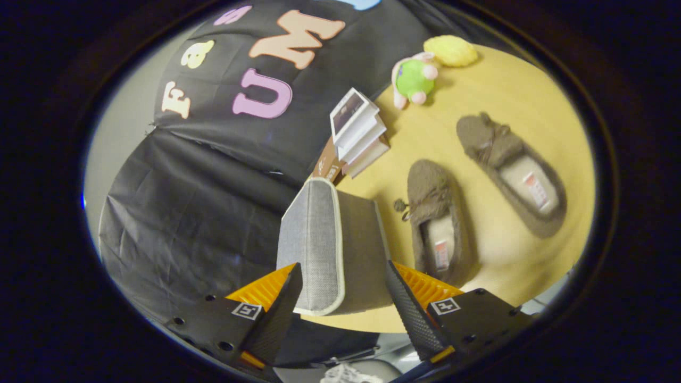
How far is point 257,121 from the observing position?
771mm

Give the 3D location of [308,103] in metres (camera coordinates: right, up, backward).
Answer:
(-0.175, 0.534, -0.724)

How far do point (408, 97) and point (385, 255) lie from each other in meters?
0.425

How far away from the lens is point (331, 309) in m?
0.154

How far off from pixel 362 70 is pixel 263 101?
19.99 inches

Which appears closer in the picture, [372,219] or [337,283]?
[337,283]

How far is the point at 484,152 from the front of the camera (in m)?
0.157

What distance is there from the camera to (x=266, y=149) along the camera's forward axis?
92.6 centimetres

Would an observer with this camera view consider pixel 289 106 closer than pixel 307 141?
Yes

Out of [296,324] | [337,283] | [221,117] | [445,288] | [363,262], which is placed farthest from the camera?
[221,117]

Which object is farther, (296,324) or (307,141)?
(307,141)

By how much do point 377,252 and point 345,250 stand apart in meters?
0.074

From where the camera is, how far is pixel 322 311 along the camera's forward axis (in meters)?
0.150

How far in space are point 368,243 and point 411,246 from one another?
80mm

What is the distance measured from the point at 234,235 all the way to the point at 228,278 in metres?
0.252

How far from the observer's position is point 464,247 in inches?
5.78

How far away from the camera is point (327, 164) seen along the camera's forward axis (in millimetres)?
571

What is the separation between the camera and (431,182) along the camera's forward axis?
0.212m

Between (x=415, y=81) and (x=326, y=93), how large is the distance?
0.526 m

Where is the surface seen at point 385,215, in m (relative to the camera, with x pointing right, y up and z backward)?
(0.092, -0.042, -0.374)

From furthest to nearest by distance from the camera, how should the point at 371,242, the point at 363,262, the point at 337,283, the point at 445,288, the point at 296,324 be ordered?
the point at 296,324
the point at 371,242
the point at 363,262
the point at 337,283
the point at 445,288

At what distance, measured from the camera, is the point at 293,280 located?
117 mm

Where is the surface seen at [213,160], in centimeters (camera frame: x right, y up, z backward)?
(-78.5, 26.2, -80.8)
